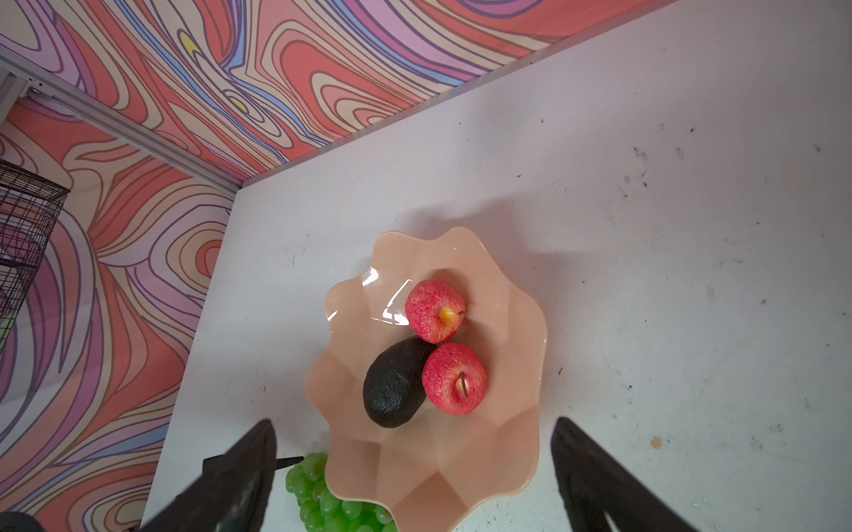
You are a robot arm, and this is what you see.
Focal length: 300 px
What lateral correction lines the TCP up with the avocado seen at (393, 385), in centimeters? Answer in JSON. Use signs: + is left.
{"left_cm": 1.4}
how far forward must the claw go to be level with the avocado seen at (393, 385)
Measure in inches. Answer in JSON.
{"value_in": 5.5}
